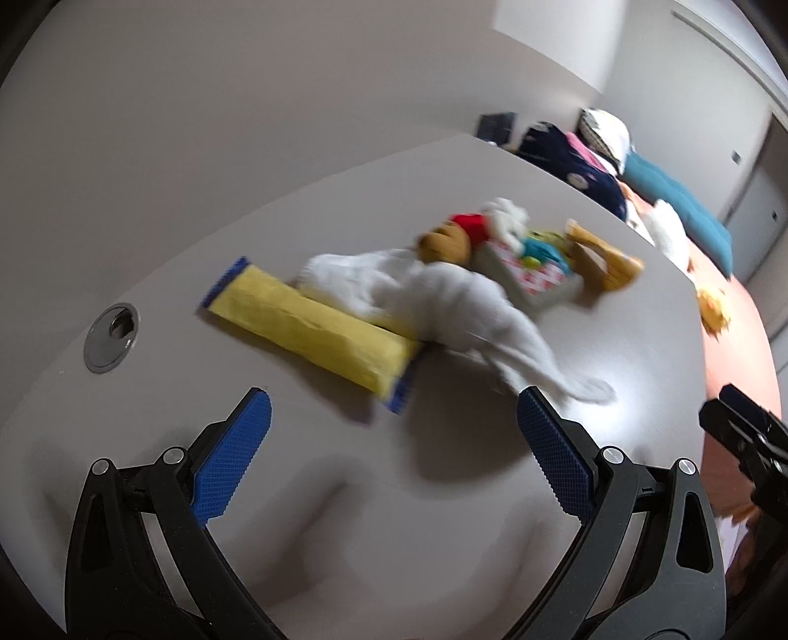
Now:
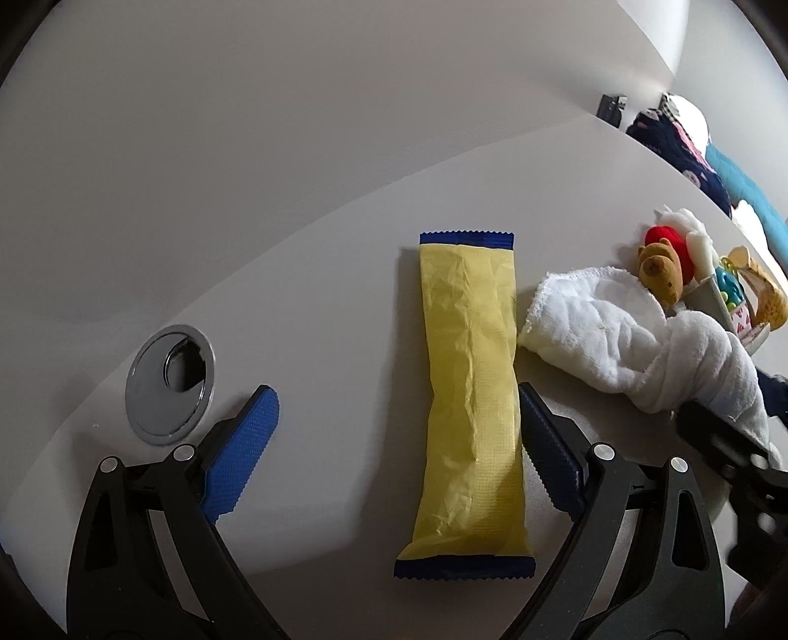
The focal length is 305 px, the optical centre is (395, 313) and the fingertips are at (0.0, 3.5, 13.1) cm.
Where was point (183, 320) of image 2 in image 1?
[124, 300]
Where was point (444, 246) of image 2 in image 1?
[251, 268]
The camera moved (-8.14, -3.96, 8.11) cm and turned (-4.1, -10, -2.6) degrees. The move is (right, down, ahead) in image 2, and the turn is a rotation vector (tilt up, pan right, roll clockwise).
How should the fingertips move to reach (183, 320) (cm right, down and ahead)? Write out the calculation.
Same point in image 1: (124, 300)
Lens distortion: too large to triangulate
Depth: about 14.0 cm
Right of the camera: about -11.8 cm
Down from the camera: about 0.4 cm
Offset = (right, down, depth) - fingertips = (-11.8, 0.4, 14.0) - (0.0, 3.5, 13.1) = (-11.8, -3.1, 0.9) cm
Between the fingers? no
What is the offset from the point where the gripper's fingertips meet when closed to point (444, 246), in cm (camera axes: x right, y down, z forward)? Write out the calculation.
Same point in image 1: (251, 268)
Lens distortion: too large to triangulate
Depth: about 14.4 cm
Right of the camera: about 2.4 cm
Down from the camera: about -3.3 cm
Offset = (right, down, depth) - fingertips = (2.4, -3.3, 14.4) - (0.0, 3.5, 13.1) = (2.4, -6.8, 1.3) cm
Between the fingers? no
